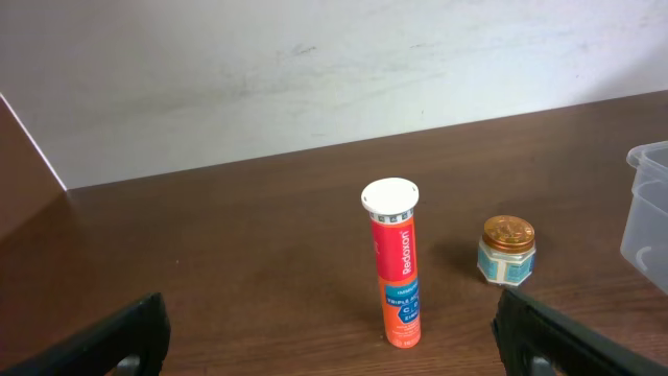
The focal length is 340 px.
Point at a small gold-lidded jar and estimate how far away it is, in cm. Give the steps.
Position in the image: (506, 245)
Edge pixels: (502, 283), (511, 217)
Span in the image = sqrt((511 - 502)^2 + (283 - 217)^2) = 67 px
True span: about 5.8 cm
Distance from the camera = focal length * true span / span in the image = 340 * 5.8 / 67 = 29.4 cm
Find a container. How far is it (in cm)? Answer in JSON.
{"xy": [390, 194], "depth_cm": 20.0}
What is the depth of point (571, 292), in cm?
27.8
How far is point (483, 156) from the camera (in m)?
0.502
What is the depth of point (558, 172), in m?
0.430
